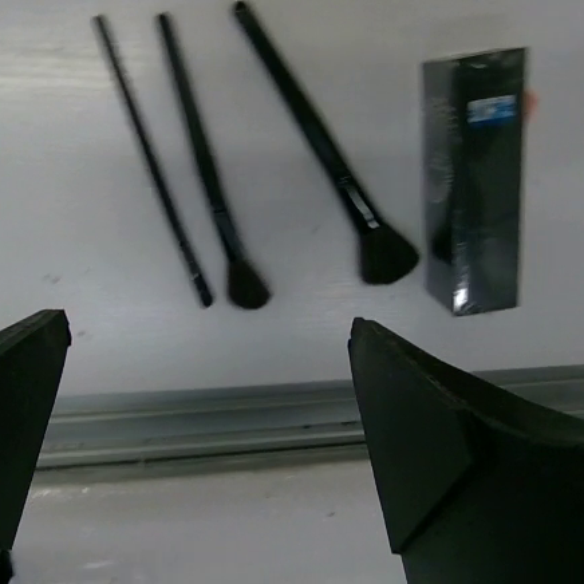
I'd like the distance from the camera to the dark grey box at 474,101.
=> 27.1cm
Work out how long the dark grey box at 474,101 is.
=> 14.3cm
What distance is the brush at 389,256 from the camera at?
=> 32.9cm
